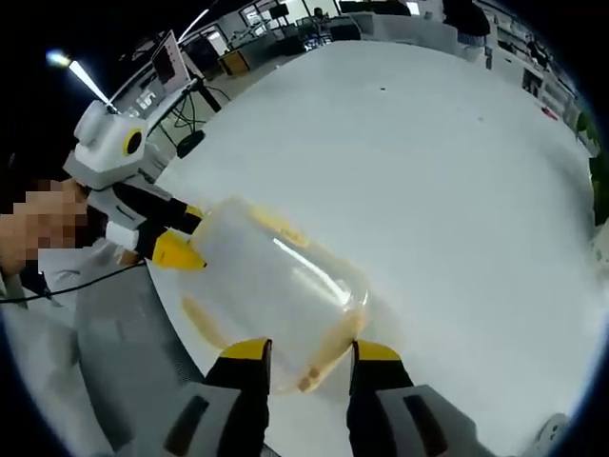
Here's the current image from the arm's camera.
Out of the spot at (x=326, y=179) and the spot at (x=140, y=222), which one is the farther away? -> spot at (x=326, y=179)
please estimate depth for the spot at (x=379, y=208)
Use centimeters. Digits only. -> 21.4
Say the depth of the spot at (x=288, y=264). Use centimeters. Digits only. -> 21.6
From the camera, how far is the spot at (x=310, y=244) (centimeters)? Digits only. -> 22.4
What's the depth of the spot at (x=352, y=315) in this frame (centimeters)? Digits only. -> 17.7
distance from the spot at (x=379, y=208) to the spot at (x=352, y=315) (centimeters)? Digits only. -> 12.1
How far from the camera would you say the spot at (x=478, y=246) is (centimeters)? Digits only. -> 15.8
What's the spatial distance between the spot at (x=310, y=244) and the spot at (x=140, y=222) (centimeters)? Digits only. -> 17.8
